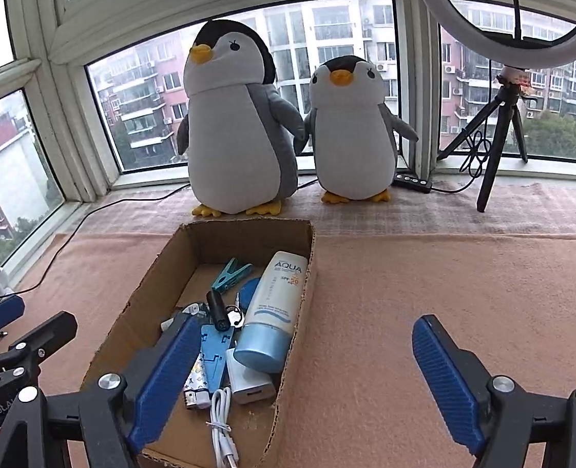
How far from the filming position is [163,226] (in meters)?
0.515

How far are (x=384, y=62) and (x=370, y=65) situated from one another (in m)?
0.095

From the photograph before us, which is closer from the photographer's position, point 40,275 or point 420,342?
point 420,342

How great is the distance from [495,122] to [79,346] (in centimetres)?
68.1

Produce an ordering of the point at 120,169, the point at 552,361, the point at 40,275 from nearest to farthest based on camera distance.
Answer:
the point at 552,361 < the point at 40,275 < the point at 120,169

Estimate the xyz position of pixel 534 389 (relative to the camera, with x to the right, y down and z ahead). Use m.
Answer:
(0.218, 0.141, 0.193)

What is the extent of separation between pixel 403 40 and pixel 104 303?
0.582 metres

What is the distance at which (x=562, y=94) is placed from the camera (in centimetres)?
38.0

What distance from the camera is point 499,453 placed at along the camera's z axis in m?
0.044

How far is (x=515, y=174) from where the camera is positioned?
463mm

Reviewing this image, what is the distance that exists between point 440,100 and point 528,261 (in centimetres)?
28.4

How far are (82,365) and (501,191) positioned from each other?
662mm

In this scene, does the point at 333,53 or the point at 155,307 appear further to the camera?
the point at 333,53

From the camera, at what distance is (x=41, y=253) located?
20.28 inches

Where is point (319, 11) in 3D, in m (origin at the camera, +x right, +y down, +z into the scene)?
(0.045, -0.357, 0.414)

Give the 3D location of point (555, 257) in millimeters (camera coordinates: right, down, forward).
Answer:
(344, 31, 302)

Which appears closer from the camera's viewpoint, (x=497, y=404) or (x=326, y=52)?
(x=497, y=404)

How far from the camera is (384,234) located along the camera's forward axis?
1.307 ft

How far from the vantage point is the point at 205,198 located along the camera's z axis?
497 mm

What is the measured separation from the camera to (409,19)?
361mm

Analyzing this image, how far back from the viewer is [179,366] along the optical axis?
3.62 inches

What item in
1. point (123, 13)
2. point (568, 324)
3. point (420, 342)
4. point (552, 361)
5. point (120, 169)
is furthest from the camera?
point (120, 169)

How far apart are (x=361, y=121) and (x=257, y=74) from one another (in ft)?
0.529
